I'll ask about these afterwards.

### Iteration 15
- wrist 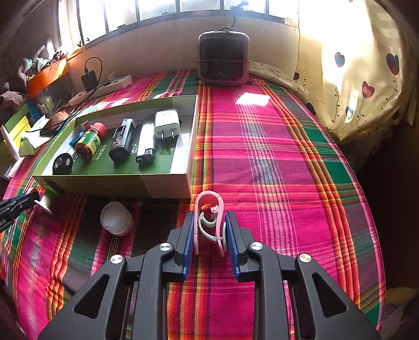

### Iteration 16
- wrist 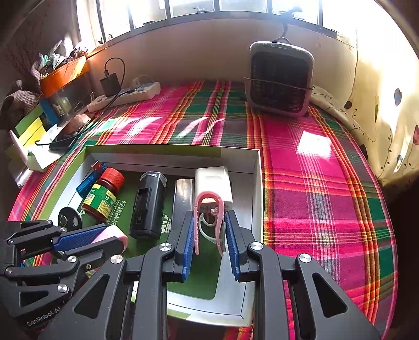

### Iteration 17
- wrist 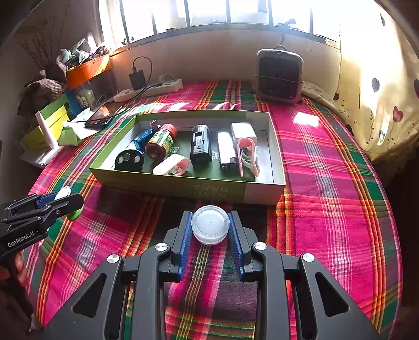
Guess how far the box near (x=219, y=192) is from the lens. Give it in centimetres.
~15.8 centimetres
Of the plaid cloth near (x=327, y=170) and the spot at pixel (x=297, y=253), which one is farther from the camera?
the plaid cloth near (x=327, y=170)
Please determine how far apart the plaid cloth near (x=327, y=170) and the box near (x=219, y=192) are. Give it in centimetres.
~16.3 centimetres
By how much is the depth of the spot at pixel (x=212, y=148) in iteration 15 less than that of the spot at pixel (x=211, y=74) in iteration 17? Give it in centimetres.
30.7 centimetres
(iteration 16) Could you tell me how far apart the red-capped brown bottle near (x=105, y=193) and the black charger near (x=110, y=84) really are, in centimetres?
~40.3 centimetres
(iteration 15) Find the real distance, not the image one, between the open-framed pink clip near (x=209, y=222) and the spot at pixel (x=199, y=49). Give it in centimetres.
~34.8 centimetres
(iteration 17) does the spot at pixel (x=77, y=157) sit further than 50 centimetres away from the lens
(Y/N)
N
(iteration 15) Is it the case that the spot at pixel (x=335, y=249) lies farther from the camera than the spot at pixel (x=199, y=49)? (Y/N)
N
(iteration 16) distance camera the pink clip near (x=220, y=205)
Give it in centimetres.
~11.5 centimetres
